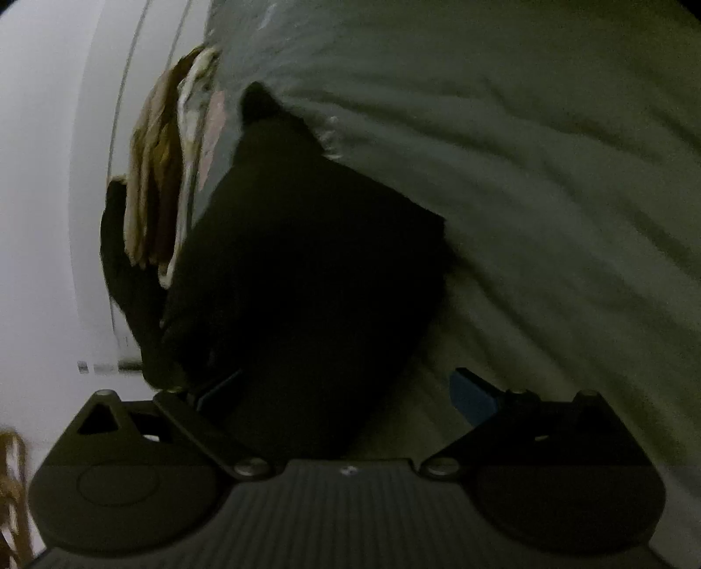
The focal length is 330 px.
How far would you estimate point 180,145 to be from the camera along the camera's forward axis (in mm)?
706

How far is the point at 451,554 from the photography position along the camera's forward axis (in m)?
0.036

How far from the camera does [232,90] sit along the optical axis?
487mm

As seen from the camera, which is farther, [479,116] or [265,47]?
[265,47]

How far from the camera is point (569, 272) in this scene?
0.097 metres

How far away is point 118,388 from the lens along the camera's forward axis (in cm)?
153.3

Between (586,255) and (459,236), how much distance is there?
2.33 inches

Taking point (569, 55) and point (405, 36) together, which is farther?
point (405, 36)

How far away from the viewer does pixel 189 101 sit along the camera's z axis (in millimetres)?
658

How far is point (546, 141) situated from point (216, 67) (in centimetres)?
85.7

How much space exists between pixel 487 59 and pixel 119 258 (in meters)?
1.020

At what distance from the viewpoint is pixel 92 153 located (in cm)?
80.3

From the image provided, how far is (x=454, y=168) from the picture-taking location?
13.6 cm

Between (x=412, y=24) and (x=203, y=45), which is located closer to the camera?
(x=412, y=24)

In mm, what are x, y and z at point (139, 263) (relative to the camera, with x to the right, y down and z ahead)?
(-606, -94, 792)

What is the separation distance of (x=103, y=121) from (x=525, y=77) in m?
1.254

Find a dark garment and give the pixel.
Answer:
(307,262)

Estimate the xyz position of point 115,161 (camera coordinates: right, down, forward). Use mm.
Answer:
(-838, -478, 864)
